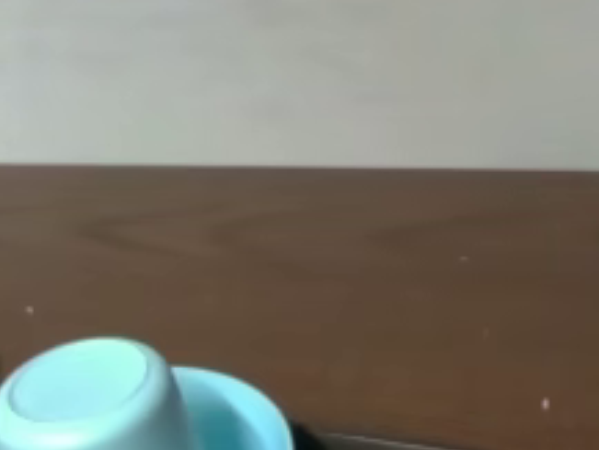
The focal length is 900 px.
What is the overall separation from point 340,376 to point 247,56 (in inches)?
11.39

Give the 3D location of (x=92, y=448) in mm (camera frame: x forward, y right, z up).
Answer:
(259, -59, -65)

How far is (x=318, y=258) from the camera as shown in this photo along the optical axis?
1.745 feet

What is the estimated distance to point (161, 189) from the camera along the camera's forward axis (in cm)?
65.3

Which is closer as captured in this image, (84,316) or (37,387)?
(37,387)

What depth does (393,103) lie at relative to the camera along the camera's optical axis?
0.620m

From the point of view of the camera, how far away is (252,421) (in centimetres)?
32.3

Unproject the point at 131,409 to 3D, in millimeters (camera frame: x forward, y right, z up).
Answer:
(267, -49, -55)

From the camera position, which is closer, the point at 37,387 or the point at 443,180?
the point at 37,387

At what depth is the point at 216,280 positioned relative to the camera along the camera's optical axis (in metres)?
0.521

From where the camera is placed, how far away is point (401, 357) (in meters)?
0.430

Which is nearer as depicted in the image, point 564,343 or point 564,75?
point 564,343

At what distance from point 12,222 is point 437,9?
31.8 cm

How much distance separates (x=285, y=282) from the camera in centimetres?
50.8

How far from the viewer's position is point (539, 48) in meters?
0.575

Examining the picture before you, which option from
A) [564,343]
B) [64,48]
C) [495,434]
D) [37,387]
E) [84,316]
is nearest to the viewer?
[37,387]

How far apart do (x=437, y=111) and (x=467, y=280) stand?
164 mm

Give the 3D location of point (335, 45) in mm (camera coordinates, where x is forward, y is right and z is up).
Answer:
(613, 26, 120)

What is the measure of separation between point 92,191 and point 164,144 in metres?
0.065

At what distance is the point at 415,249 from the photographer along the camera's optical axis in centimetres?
52.9

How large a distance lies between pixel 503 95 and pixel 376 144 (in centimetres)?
9.6

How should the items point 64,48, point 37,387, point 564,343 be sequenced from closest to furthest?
point 37,387
point 564,343
point 64,48

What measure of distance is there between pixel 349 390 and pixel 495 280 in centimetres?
12.2
